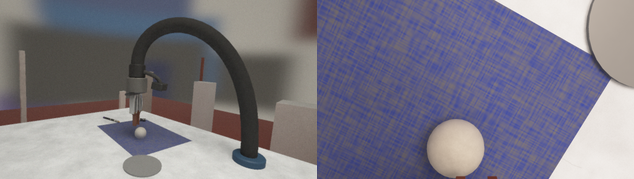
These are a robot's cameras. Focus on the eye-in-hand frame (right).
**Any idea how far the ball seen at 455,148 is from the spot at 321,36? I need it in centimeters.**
Estimated: 13.8 cm.

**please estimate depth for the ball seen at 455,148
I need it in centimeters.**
Approximately 15.2 cm.

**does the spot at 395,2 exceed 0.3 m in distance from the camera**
no

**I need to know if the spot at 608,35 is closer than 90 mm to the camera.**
no

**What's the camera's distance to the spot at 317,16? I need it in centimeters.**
I'd say 18.0 cm.

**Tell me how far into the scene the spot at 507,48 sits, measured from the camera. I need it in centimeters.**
It's 18.4 cm away.

